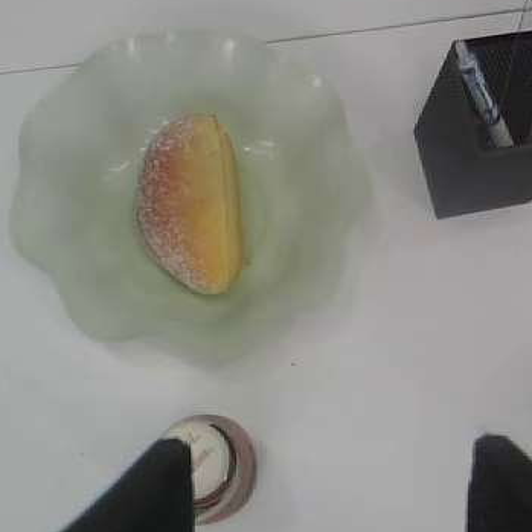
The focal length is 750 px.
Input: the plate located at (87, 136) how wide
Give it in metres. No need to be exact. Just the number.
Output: 0.21
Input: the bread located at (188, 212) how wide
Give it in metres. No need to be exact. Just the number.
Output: 0.06
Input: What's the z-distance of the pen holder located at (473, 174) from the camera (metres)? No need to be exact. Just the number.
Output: 0.45
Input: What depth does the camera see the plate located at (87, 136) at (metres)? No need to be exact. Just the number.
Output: 0.49
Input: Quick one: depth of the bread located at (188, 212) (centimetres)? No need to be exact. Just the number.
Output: 45
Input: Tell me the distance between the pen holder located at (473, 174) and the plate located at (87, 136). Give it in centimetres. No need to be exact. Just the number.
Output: 25
